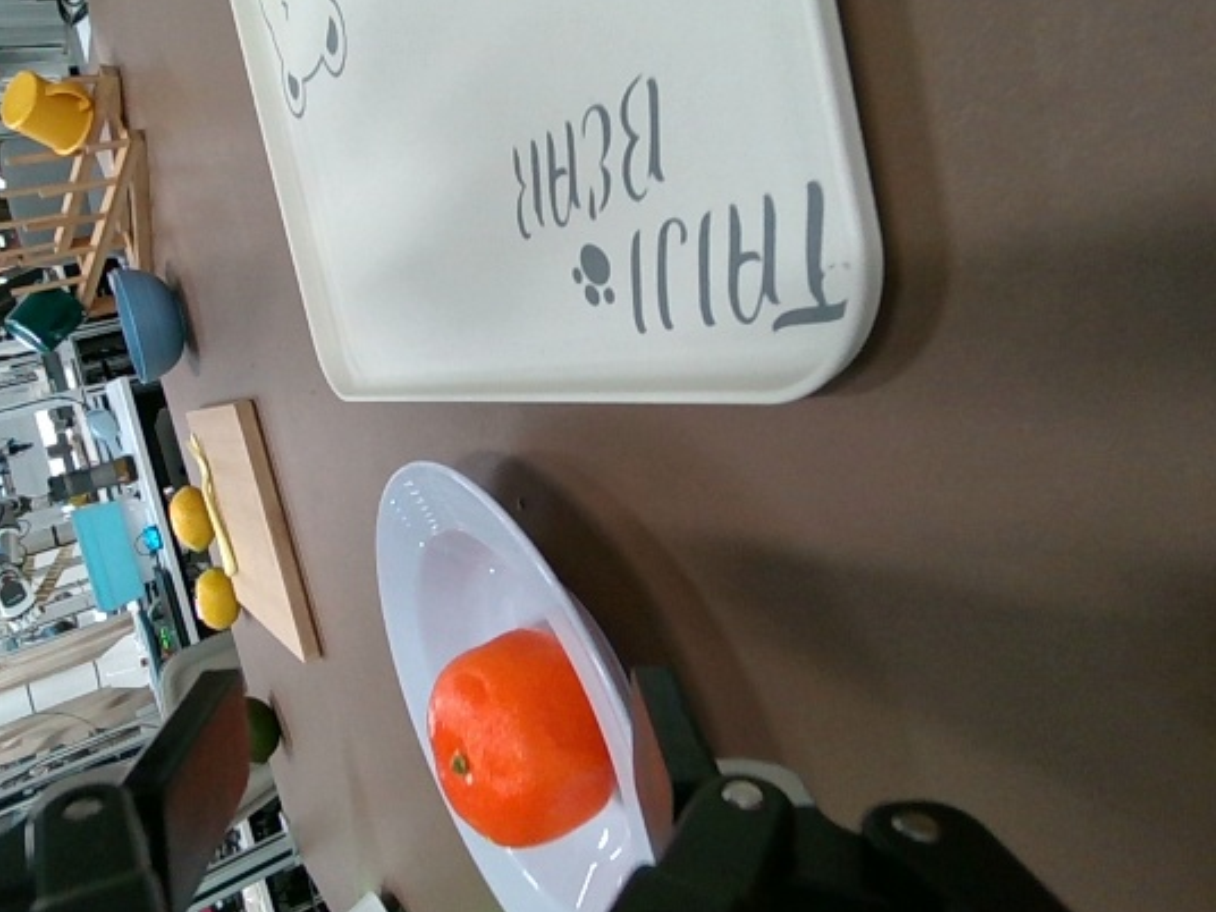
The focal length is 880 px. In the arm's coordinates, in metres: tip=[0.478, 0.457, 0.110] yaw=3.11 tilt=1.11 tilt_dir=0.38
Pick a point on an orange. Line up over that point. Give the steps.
Orange: at (522, 761)
Where the gripper would land: (840, 523)
Error right in the picture ≈ -0.069 m
Error up in the picture ≈ -0.130 m
Picture right, in the arm's axes = (cos(yaw), sin(yaw)) = (cos(3.11), sin(3.11)) = (-1.000, 0.032)
Picture up, in the arm's axes = (-sin(yaw), cos(yaw)) = (-0.032, -1.000)
Move = error right × picture right + error up × picture up = -0.069 × (-1.000, 0.032) + (-0.130) × (-0.032, -1.000) = (0.073, 0.128) m
Target = tip + move = (0.478, 0.457) + (0.073, 0.128) = (0.551, 0.585) m
Distance to move = √(0.073² + 0.128²) = 0.147 m
Already lined up (within 0.02 m)? 0.147 ≥ 0.02, so no
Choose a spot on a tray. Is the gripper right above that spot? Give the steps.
Tray: at (547, 66)
Where the gripper would land: (840, 523)
Error right in the picture ≈ -0.127 m
Error up in the picture ≈ 0.089 m
Picture right, in the arm's axes = (cos(yaw), sin(yaw)) = (cos(3.11), sin(3.11)) = (-1.000, 0.032)
Picture up, in the arm's axes = (-sin(yaw), cos(yaw)) = (-0.032, -1.000)
Move = error right × picture right + error up × picture up = -0.127 × (-1.000, 0.032) + 0.089 × (-0.032, -1.000) = (0.124, -0.093) m
Target = tip + move = (0.478, 0.457) + (0.124, -0.093) = (0.602, 0.364) m
Distance to move = √(0.124² + (-0.093)²) = 0.155 m
Lined up (within 0.02 m)? 0.155 ≥ 0.02, so no
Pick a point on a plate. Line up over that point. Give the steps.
Plate: at (461, 577)
Where the gripper would land: (840, 523)
Error right in the picture ≈ -0.164 m
Error up in the picture ≈ -0.129 m
Picture right, in the arm's axes = (cos(yaw), sin(yaw)) = (cos(3.11), sin(3.11)) = (-1.000, 0.032)
Picture up, in the arm's axes = (-sin(yaw), cos(yaw)) = (-0.032, -1.000)
Move = error right × picture right + error up × picture up = -0.164 × (-1.000, 0.032) + (-0.129) × (-0.032, -1.000) = (0.168, 0.124) m
Target = tip + move = (0.478, 0.457) + (0.168, 0.124) = (0.646, 0.581) m
Distance to move = √(0.168² + 0.124²) = 0.209 m
Already lined up (within 0.02 m)? 0.209 ≥ 0.02, so no
